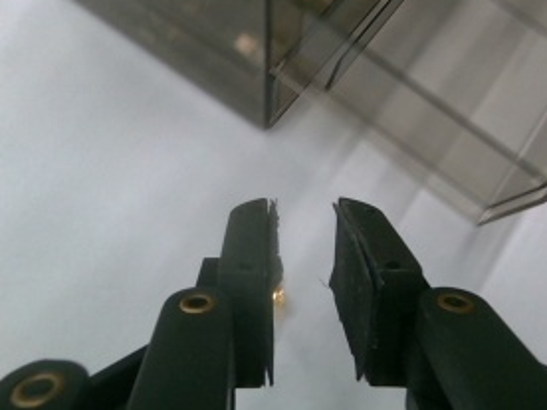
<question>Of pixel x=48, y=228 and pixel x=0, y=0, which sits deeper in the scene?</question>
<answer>Pixel x=0, y=0</answer>
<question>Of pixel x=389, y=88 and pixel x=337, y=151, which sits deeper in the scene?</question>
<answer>Pixel x=337, y=151</answer>
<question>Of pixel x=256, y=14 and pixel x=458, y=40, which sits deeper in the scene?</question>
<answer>Pixel x=458, y=40</answer>
